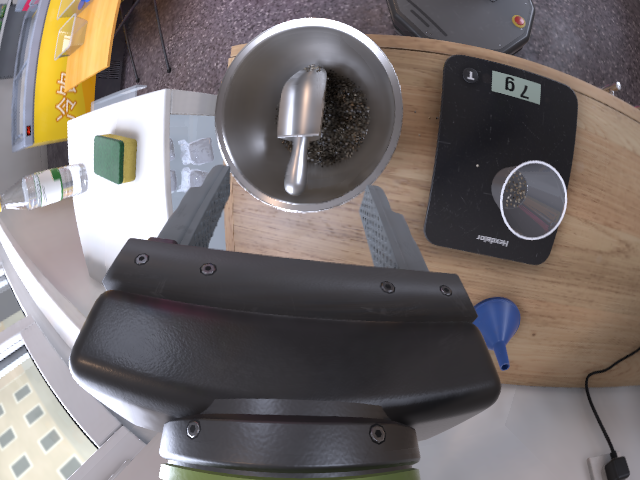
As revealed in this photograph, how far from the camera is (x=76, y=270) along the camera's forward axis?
544mm

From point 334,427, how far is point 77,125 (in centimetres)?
65.8

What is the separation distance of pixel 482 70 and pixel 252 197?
0.33 meters

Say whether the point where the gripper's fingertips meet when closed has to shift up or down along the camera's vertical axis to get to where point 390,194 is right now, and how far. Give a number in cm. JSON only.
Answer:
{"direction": "up", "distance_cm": 2.3}

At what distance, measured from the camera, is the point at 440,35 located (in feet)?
2.00

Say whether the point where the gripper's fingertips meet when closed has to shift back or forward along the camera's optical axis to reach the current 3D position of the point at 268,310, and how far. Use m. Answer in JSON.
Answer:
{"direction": "back", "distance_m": 0.096}

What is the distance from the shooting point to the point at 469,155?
0.826 feet

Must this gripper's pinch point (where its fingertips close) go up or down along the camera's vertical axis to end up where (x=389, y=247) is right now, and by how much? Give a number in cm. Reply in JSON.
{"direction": "down", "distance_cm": 3.4}

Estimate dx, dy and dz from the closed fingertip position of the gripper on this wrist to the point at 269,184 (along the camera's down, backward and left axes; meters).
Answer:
(-0.029, -0.127, 0.041)

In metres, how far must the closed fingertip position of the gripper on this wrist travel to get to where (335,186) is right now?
0.13

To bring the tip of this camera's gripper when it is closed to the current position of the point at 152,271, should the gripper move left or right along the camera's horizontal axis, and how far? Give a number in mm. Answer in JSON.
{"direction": "left", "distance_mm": 32}

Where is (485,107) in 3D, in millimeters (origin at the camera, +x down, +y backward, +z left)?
(-139, -228, -174)

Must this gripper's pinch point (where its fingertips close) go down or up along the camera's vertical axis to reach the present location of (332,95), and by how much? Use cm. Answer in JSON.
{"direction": "up", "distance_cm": 13.4}

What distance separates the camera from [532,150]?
0.732 ft

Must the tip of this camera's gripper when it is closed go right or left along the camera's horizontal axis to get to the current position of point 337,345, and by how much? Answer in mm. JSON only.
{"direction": "right", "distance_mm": 17}

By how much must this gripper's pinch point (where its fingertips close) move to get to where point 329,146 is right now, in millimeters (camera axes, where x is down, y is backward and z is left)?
(-79, -149, -25)

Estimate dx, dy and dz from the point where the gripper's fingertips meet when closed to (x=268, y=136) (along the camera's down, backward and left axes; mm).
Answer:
(-94, -149, 48)

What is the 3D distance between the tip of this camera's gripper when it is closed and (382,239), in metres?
0.06

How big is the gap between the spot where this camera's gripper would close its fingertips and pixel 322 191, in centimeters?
12.6

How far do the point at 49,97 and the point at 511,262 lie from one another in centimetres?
207.6
